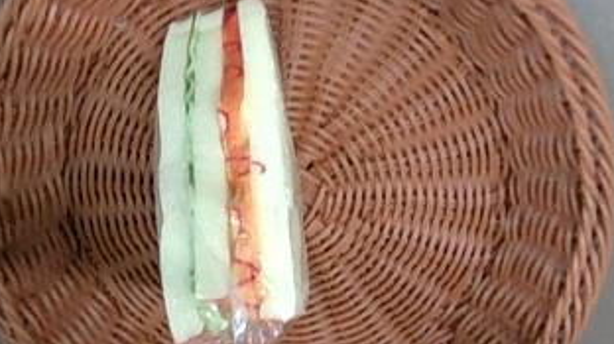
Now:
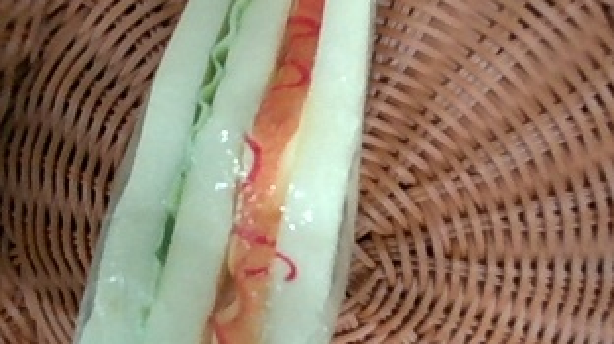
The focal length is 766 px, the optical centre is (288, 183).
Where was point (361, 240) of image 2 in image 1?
[307, 168]
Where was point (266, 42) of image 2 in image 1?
[214, 59]
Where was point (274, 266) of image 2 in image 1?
[252, 168]
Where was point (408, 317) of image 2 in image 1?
[353, 211]
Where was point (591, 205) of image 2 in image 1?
[436, 104]
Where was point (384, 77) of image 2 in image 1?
[290, 65]
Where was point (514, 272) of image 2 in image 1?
[406, 159]
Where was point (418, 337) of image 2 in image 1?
[364, 223]
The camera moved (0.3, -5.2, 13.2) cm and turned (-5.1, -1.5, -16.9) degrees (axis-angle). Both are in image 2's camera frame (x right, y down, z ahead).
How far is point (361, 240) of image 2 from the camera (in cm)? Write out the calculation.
Match in image 1: (307, 168)
Lens distortion: small
Without the rotation = (307, 168) rotated by (5.1, 1.5, 16.9) degrees = (341, 110)
Parallax in y = 110 - 240 = -130 px
Pixels from centre = 110 - 183 = -73 px
Depth = (focal length * move down - pixels from centre * move ahead) / parallax = (766 * (-5.2) - (-73) * 13.2) / (-130) = (-3983.2 - (-963.6)) / (-130) = -3019.6 / (-130) = 23.2 cm
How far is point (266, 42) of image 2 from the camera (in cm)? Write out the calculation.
Match in image 1: (214, 59)
Lens distortion: small
Without the rotation = (214, 59) rotated by (5.1, 1.5, 16.9) degrees = (283, -25)
Parallax in y = -25 - 42 = -67 px
Pixels from centre = -25 - 183 = -208 px
Depth = (focal length * move down - pixels from centre * move ahead) / parallax = (766 * (-5.2) - (-208) * 13.2) / (-67) = (-3983.2 - (-2745.6)) / (-67) = -1237.6 / (-67) = 18.5 cm
